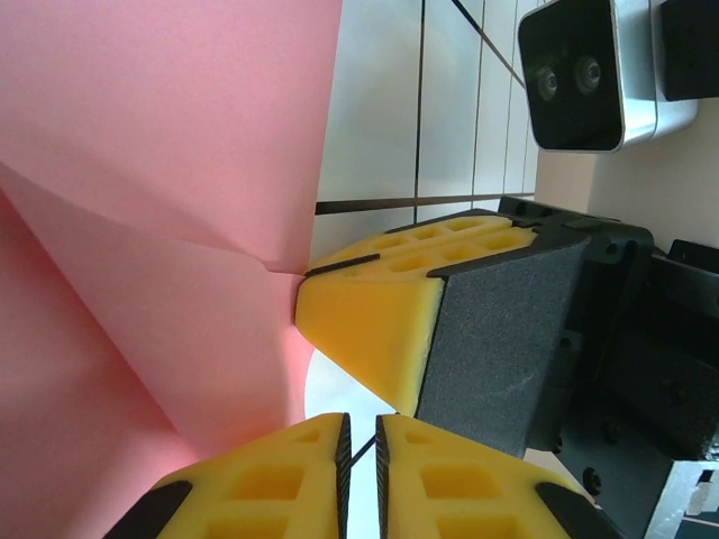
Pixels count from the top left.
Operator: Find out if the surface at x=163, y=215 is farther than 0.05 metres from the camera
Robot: Yes
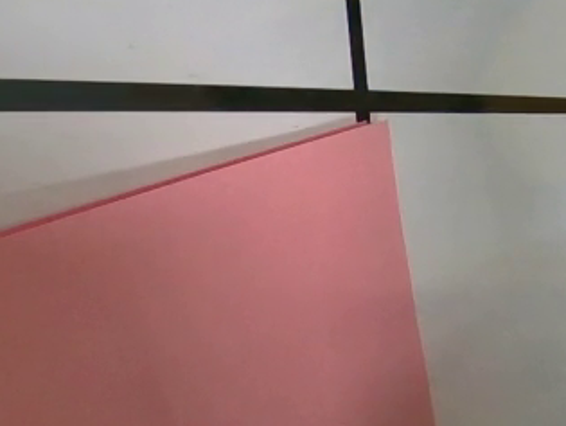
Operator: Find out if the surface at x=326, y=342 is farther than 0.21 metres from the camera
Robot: No
